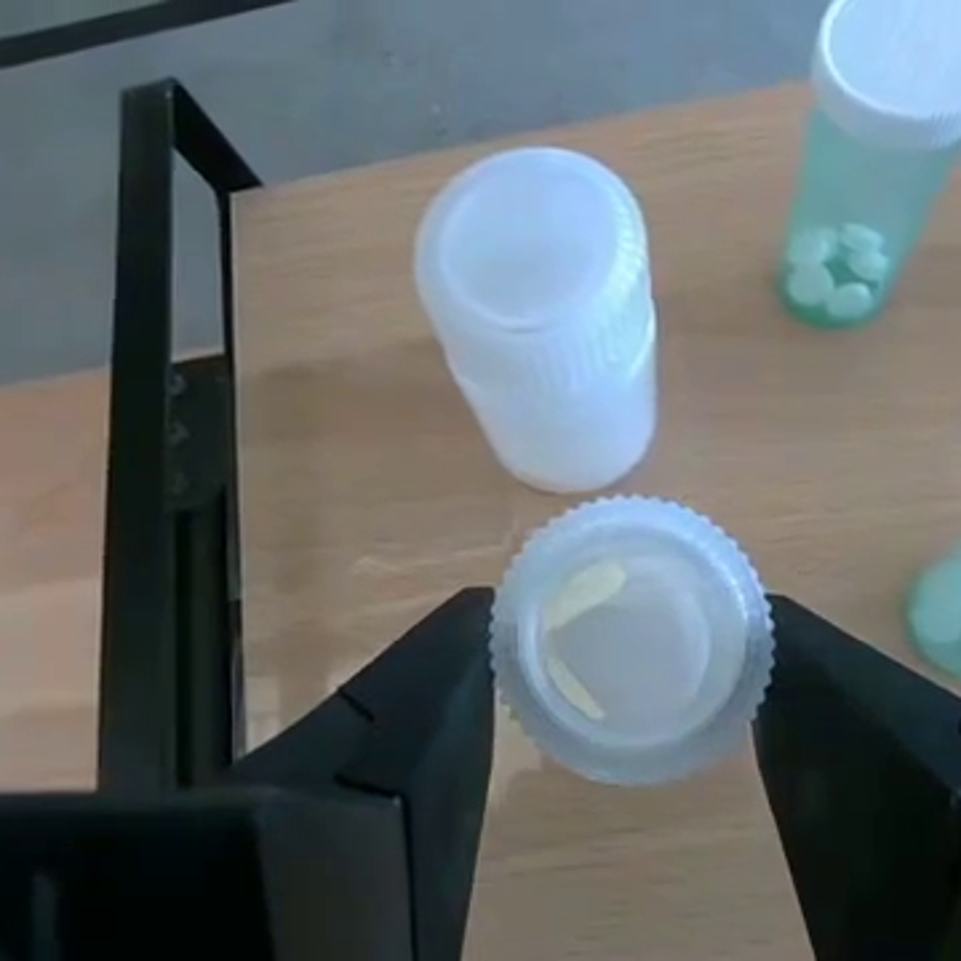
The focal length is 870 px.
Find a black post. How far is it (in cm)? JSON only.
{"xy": [172, 425], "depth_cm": 14.6}
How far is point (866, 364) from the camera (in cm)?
16.6
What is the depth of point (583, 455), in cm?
14.8
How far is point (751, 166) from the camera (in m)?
0.183
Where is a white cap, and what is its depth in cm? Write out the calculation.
Pixel: (631, 642)
Edges: (632, 497), (632, 783)
Apparent size = 783 - 497 = 286 px
Actual size ~ 3.1 cm
Distance from the camera = focal length * actual size / apparent size = 870 * 3.1 / 286 = 9.4 cm
